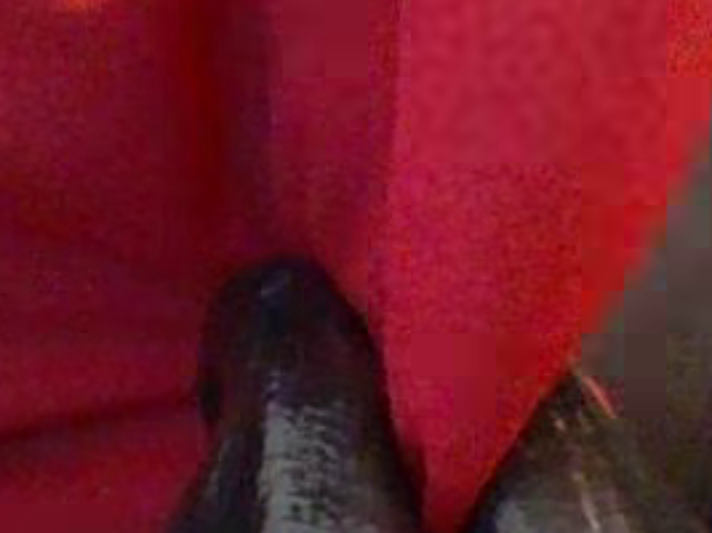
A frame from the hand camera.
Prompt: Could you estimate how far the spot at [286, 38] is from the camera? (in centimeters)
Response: 9.0 cm.

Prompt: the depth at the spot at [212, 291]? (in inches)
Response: 4.1 in.

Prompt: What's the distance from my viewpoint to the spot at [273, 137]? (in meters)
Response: 0.095 m.

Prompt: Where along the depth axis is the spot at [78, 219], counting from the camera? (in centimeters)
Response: 9.6 cm.

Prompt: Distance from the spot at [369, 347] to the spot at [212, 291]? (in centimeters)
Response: 3.7 cm.

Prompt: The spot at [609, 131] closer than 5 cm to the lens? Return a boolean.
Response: False

